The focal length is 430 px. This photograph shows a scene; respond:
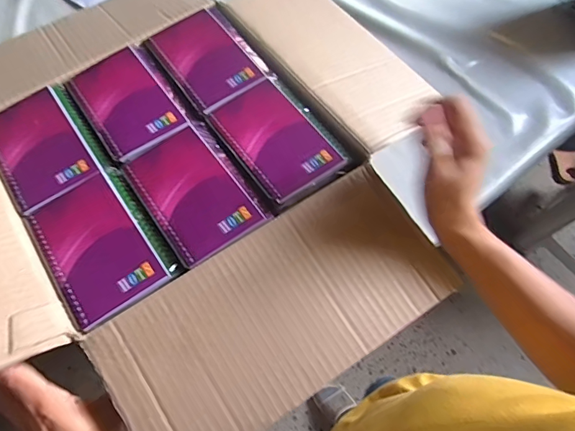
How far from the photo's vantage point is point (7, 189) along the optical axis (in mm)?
418

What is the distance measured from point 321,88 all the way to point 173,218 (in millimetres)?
205

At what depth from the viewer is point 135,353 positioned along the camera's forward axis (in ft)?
1.142

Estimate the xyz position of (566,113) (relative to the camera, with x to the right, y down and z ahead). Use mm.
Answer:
(539, -196, 836)

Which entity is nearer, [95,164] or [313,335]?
[313,335]

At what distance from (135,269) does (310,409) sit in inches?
49.40

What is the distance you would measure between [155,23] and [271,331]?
386 millimetres

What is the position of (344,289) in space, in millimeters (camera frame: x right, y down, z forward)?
(50, 64, 375)

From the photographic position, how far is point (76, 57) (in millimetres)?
496

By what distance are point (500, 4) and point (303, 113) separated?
79.7 cm

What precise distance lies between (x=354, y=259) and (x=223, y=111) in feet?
0.673

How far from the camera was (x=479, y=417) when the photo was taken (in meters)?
0.238

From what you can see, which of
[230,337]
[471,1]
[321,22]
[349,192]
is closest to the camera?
[230,337]

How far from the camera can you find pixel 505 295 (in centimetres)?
37.5

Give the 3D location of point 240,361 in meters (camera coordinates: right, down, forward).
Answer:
(-0.038, 0.119, 0.352)

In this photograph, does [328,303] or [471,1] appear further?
[471,1]

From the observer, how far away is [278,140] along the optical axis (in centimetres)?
42.7

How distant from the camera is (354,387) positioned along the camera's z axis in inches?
58.54

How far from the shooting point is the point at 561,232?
1858 mm

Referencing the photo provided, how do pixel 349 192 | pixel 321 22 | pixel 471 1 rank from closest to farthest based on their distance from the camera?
1. pixel 349 192
2. pixel 321 22
3. pixel 471 1

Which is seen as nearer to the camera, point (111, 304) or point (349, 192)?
point (111, 304)

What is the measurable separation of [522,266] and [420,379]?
0.215m

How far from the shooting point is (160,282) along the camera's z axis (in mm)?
368
